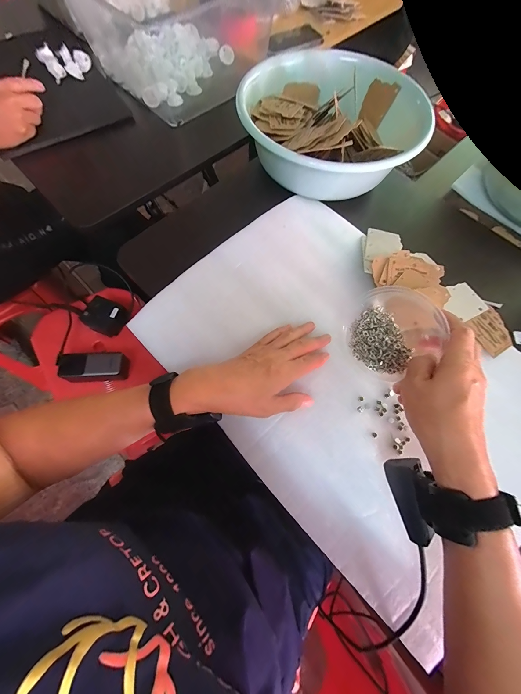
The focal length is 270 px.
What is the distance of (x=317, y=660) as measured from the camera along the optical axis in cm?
73.4

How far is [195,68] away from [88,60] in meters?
0.222

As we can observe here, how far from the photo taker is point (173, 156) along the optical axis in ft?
2.260

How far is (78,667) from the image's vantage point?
144 millimetres

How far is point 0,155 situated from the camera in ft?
1.622

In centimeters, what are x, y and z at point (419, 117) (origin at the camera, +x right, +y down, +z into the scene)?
(25.1, -36.1, 42.8)

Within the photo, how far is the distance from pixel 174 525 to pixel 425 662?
0.921ft

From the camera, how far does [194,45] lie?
616mm

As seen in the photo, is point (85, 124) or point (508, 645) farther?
point (85, 124)

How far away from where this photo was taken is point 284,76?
19.06 inches

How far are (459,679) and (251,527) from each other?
0.872 ft

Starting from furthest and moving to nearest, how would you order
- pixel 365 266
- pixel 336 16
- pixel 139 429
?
1. pixel 336 16
2. pixel 365 266
3. pixel 139 429

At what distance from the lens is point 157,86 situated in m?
0.540

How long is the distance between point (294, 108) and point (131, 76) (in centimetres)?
38.4

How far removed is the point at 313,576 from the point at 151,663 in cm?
33.8

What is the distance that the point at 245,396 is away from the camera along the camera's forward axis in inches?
11.41

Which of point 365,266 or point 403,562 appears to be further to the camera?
point 365,266

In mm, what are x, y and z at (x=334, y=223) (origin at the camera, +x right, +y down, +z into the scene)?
(122, -203, 448)

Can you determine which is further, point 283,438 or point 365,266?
point 365,266

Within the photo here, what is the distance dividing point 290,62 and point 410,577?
2.513 ft

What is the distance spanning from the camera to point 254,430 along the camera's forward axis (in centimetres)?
34.2

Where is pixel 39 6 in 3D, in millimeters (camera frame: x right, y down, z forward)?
(-561, -865, 690)

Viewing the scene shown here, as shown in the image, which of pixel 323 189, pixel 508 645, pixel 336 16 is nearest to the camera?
pixel 508 645
